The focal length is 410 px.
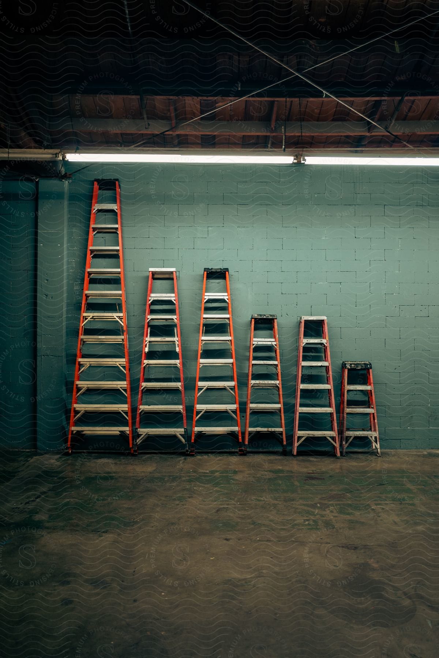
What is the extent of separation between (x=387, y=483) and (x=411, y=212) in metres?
3.17

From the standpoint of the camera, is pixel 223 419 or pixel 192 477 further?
pixel 223 419

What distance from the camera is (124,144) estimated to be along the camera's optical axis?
194 inches

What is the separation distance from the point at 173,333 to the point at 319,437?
209 cm

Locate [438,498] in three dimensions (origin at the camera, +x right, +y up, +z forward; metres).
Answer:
(1.84, -1.43, 3.48)

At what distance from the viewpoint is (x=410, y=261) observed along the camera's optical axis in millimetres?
4984

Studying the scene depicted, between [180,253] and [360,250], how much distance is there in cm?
216

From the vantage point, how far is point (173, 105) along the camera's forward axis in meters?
4.35

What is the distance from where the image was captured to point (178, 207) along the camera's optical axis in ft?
16.1

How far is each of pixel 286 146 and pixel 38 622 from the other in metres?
4.87

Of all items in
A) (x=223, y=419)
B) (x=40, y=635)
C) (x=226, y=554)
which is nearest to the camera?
(x=40, y=635)

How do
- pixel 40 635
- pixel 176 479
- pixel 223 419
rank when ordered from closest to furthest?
pixel 40 635 < pixel 176 479 < pixel 223 419

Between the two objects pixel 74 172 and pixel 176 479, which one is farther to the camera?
pixel 74 172

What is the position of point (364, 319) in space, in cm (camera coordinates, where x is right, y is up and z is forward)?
(173, 12, 494)

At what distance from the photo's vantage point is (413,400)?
4898 millimetres

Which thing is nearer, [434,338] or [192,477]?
[192,477]

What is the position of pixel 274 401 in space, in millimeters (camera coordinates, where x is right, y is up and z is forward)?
(640, -849, 4832)

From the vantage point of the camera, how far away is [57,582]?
7.66 ft

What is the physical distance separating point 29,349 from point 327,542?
3810mm

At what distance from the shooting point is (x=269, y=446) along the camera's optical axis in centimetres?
475

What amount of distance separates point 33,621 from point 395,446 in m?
4.12

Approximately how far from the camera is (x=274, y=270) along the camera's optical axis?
16.2ft

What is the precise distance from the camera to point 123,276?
4.73 metres
